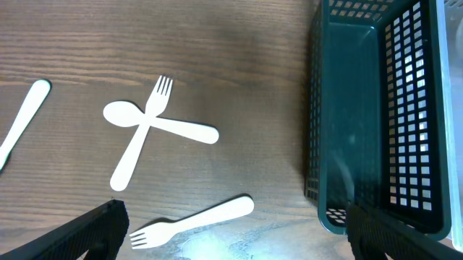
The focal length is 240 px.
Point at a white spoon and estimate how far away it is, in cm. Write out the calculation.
Location: (123, 114)
Endpoints: (105, 108), (215, 141)
Apparent size = √((215 − 105)² + (141 − 108)²) = 115 px
Real size ≈ 15.9 cm
Depth = focal length × real size ÷ apparent size = 240 × 15.9 ÷ 115 = 33.2 cm
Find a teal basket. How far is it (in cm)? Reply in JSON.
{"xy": [377, 162], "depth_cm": 31.6}
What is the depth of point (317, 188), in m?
0.244
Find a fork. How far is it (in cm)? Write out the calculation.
Location: (155, 235)
Endpoints: (132, 243), (253, 202)
Apparent size = √((253 − 132)² + (243 − 202)²) = 128 px
Real size ≈ 16.0 cm
Depth = focal length × real size ÷ apparent size = 240 × 16.0 ÷ 128 = 30.0 cm
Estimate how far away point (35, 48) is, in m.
0.333
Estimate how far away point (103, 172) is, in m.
0.305
